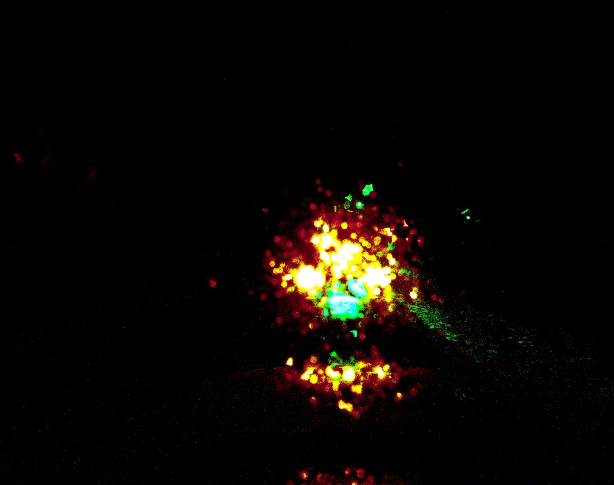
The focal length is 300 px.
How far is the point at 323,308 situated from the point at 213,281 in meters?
11.0

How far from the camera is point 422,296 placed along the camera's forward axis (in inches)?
331

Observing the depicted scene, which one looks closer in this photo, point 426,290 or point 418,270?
point 426,290

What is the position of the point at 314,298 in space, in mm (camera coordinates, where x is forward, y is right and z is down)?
(5843, 165, 1098)

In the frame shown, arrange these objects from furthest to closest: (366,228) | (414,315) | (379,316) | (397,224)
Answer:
(366,228) > (397,224) > (414,315) > (379,316)

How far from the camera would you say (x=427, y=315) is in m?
6.04

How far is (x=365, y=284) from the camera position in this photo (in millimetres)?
5723

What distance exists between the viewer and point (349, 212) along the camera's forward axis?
50270mm

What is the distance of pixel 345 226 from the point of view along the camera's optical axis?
5042 cm

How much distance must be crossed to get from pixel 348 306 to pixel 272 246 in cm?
4746

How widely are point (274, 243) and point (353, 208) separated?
15.0 metres

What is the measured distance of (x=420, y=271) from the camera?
12.5 m

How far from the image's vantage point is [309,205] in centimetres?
5233

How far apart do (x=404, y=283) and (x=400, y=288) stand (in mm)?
1781

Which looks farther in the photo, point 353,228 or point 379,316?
point 353,228

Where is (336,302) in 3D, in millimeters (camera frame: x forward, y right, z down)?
(5705, 570, 1156)

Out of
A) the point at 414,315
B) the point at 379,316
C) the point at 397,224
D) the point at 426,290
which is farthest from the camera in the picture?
the point at 397,224

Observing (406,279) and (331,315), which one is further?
(406,279)

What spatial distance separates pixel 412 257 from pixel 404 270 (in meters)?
0.83

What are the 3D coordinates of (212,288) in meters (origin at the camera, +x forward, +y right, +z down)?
(13.12, -4.04, 1.95)

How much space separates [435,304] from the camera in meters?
7.11

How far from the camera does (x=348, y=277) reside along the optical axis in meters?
5.75

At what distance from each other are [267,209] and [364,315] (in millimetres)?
68105
